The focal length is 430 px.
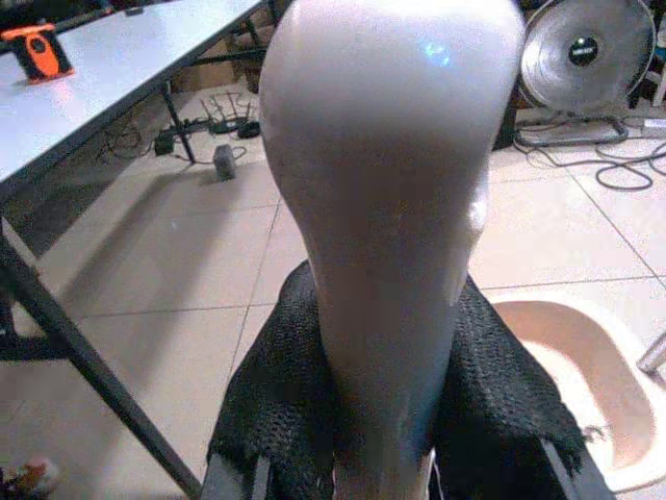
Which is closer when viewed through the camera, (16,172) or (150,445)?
(16,172)

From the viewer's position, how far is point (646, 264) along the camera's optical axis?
1073mm

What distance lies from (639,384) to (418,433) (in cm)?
51.6

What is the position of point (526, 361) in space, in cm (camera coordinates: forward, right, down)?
(6.0, 2.7, 1.6)

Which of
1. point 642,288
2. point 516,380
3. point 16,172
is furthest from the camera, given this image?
point 642,288

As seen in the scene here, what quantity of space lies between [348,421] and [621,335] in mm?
551

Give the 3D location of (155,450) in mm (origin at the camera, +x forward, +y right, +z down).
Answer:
(698, -299, 328)

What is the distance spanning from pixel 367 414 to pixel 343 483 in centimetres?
2.5

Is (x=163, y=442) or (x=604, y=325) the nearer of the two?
(x=604, y=325)

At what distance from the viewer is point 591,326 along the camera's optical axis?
1.716 feet

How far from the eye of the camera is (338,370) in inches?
2.43

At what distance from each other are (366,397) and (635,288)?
1.20 metres

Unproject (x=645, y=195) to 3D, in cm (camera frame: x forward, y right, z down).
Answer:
(128.9, 94.7, -17.3)

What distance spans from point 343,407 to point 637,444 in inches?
20.90

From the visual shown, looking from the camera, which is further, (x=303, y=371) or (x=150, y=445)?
(x=150, y=445)

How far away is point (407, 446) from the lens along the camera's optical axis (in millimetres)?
67

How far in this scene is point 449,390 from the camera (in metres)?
0.06

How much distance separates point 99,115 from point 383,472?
25.05 inches

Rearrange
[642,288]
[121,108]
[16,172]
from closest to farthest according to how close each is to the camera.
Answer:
[16,172], [121,108], [642,288]

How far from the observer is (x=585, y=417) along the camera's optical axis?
526 millimetres

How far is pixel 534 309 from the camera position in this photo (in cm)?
55.9

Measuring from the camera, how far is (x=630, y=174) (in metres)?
1.38

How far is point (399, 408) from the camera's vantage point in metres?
0.06
